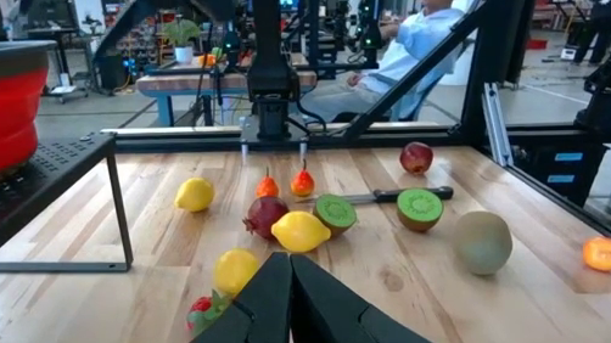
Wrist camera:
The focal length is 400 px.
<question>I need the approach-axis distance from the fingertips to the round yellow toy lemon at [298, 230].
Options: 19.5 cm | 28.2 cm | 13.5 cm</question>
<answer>28.2 cm</answer>
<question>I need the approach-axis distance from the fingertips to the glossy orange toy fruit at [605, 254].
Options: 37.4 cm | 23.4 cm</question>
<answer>23.4 cm</answer>
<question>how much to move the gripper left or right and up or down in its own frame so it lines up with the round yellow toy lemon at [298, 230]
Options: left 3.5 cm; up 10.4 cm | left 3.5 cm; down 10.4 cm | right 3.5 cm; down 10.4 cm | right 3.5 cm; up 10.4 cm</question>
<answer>right 3.5 cm; down 10.4 cm</answer>
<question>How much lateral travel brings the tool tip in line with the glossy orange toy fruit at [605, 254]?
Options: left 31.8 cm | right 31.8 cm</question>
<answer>right 31.8 cm</answer>
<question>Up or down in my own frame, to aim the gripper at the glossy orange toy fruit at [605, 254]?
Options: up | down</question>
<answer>down</answer>
